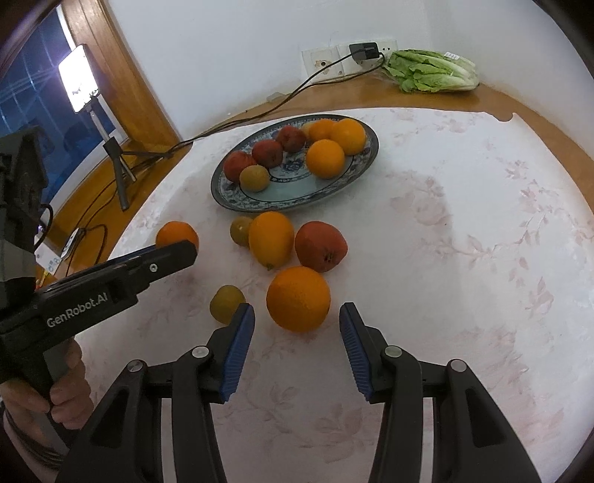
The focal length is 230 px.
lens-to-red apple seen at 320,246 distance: 5.2 in
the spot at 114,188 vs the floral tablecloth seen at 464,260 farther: The spot at 114,188
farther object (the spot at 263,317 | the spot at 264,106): The spot at 264,106
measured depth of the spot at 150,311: 6.6 in
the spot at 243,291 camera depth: 6.1 in
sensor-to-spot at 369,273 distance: 5.5 in
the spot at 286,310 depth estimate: 4.2 in
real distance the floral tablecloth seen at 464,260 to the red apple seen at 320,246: 3.8 in
